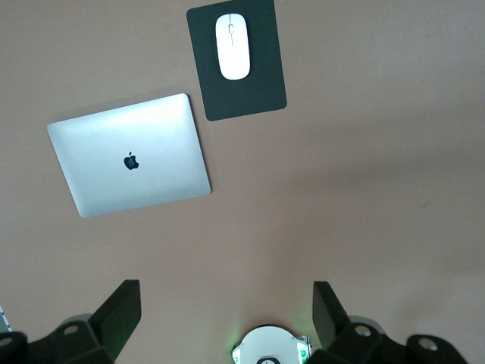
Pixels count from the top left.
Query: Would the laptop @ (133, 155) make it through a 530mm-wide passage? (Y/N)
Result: Y
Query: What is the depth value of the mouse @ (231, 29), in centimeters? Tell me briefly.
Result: The mouse @ (231, 29) is at a depth of 54cm.
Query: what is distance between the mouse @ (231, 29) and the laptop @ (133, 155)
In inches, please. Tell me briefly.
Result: The mouse @ (231, 29) and the laptop @ (133, 155) are 12in apart.
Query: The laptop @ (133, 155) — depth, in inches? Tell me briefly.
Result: From the lens, the laptop @ (133, 155) is about 24in away.
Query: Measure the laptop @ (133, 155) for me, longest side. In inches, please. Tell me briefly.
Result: The length of the laptop @ (133, 155) is about 12in.
